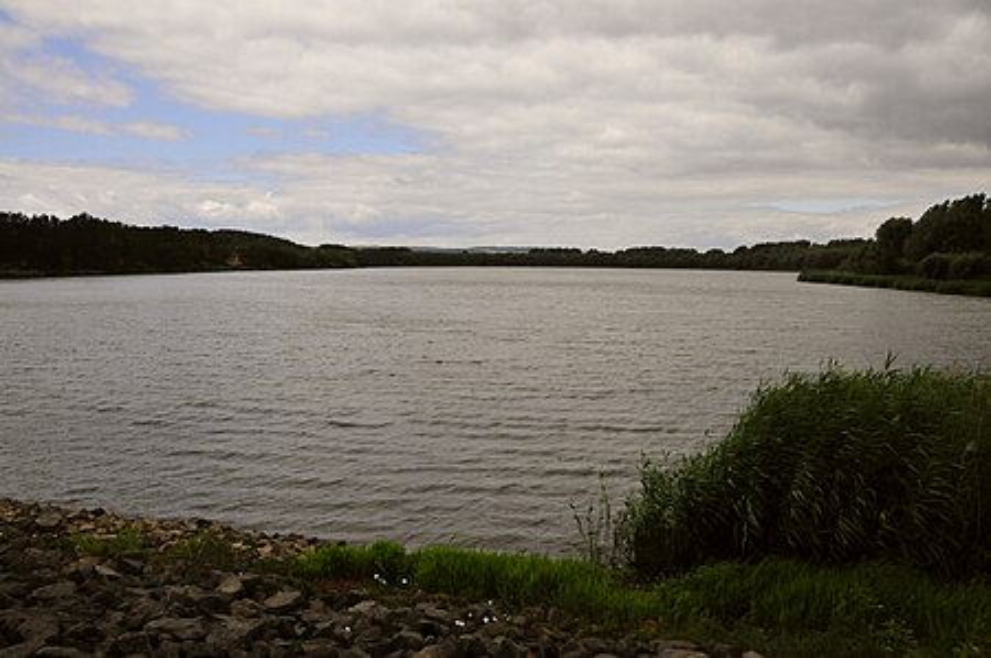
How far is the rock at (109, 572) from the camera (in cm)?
1006.2
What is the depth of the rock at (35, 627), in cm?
756.1
